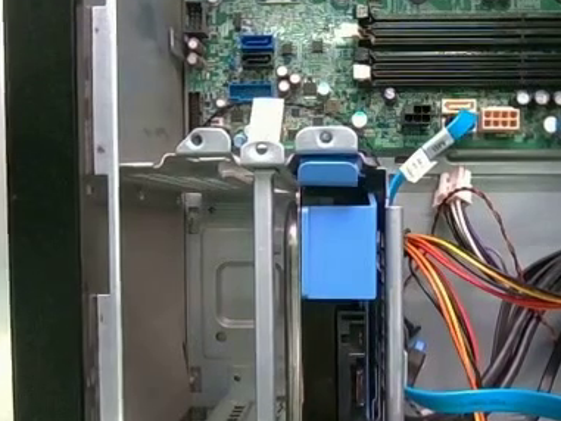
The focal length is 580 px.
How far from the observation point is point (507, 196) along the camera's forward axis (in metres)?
0.301

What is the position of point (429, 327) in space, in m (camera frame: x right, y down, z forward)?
(0.081, 0.064, 0.308)

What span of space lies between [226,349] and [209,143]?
7.19 inches

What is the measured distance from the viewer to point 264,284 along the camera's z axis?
0.168 meters

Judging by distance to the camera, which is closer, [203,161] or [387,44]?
[203,161]

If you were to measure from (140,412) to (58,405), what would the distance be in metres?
0.082

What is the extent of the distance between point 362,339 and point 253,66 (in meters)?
0.179

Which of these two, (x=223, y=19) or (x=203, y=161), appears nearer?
(x=203, y=161)

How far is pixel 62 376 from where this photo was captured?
154 millimetres

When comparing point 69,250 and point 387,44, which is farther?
point 387,44

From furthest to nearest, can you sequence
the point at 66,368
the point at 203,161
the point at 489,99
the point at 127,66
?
the point at 489,99 → the point at 127,66 → the point at 203,161 → the point at 66,368

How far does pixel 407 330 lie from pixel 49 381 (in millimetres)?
198

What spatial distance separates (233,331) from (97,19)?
200mm

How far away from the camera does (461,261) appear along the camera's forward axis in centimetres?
24.0

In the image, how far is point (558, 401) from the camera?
6.87 inches

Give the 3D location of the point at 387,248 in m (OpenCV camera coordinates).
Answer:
(0.032, 0.011, 0.171)

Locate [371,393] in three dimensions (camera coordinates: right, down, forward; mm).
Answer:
(27, 54, 168)

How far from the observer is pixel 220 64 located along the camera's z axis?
1.012 ft

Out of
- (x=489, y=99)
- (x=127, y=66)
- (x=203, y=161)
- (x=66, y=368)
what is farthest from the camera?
(x=489, y=99)

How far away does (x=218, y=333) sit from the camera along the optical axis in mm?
322

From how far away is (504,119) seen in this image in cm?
28.2

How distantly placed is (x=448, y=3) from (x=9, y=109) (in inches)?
8.79

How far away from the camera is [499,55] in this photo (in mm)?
287
